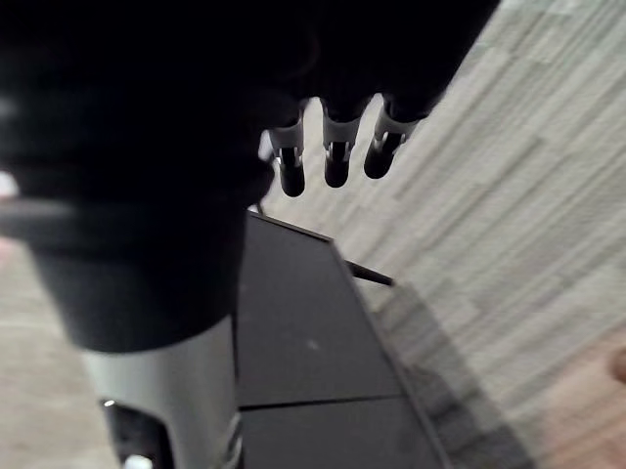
Which one is less deep in the scene, point (x=437, y=132) or point (x=562, y=267)? Point (x=562, y=267) is closer.
Tell me the distance from the viewpoint to point (x=393, y=187). Use mm. No need to be exact. I'd estimate 839 millimetres.
depth from camera for point (x=579, y=102)
Use mm. No need to be exact. Roughly 542 millimetres.
In this picture, how far from the camera is point (x=300, y=379) (mm)? No need to be exact. About 370 millimetres.
Can you tell how far point (x=448, y=161) is from the camera (mm)? No need to be exact. Maybe 727 millimetres.
From this vantage point, how far off is point (x=574, y=331) (mm)? No need to be exact. That's 479 millimetres.
